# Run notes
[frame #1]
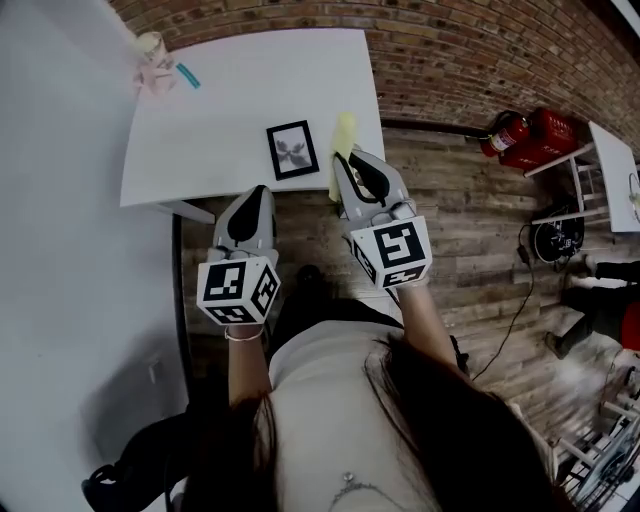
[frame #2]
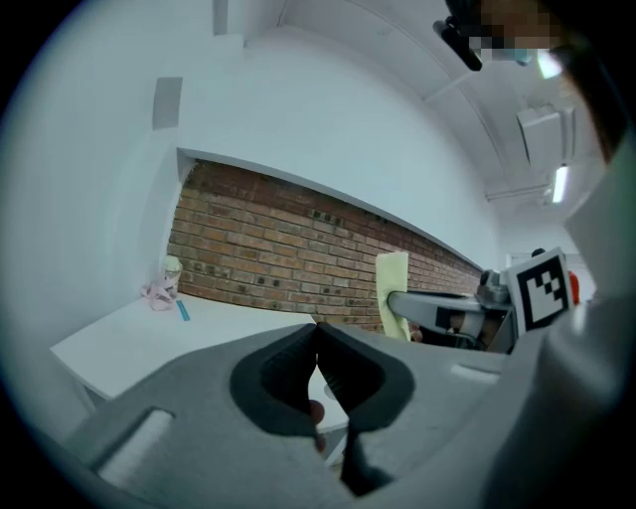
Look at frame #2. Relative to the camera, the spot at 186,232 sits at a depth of twenty-three inches.
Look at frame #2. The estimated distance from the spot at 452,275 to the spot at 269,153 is eighty-nine inches.
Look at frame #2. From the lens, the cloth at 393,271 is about seven inches away.
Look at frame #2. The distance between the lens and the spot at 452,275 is sixty inches.
